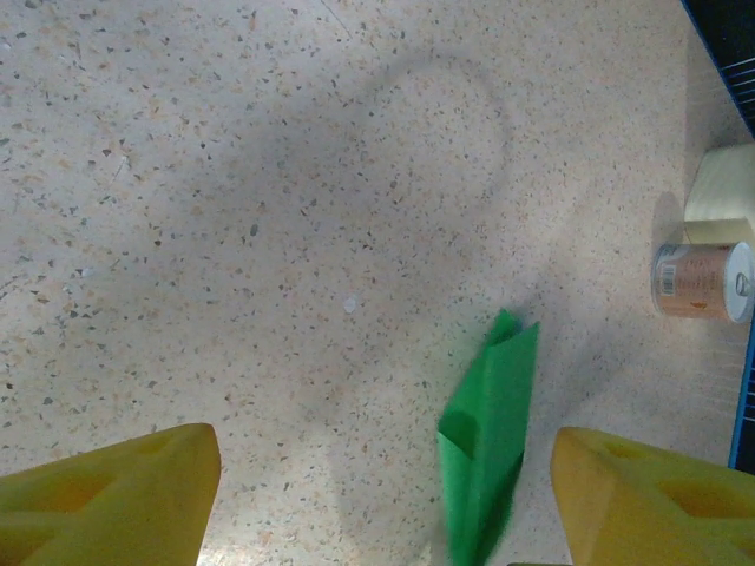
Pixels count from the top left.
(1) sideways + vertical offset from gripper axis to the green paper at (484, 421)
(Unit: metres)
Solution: 0.063 m to the right and 0.136 m down
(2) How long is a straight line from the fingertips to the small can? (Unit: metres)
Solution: roughly 0.438 m
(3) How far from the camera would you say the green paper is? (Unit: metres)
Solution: roughly 0.288 m
